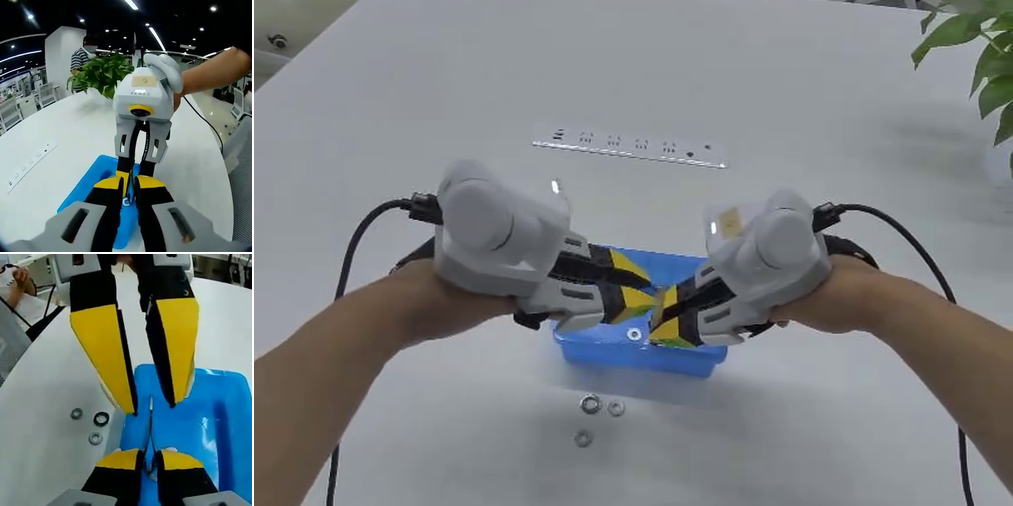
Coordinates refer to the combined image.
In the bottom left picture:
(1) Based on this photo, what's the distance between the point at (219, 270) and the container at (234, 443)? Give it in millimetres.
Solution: approx. 2757 millimetres
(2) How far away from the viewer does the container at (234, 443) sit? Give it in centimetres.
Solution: approx. 15.2 centimetres
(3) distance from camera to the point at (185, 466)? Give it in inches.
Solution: approx. 3.2 inches
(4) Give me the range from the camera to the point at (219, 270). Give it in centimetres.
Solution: approx. 195.4 centimetres
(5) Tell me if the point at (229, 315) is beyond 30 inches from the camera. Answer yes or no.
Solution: no
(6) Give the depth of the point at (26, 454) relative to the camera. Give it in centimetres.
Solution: approx. 17.4 centimetres
